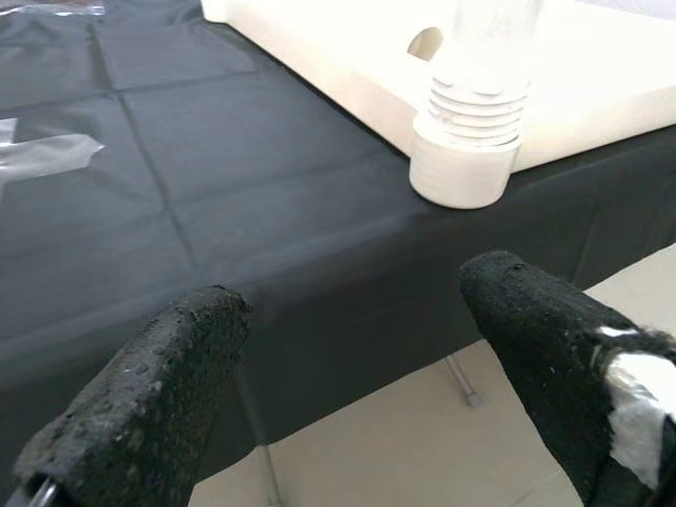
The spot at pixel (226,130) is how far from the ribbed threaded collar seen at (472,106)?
172 mm

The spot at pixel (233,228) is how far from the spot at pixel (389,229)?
78 mm

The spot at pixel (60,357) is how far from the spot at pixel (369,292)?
131 mm

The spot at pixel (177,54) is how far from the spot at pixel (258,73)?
95 mm

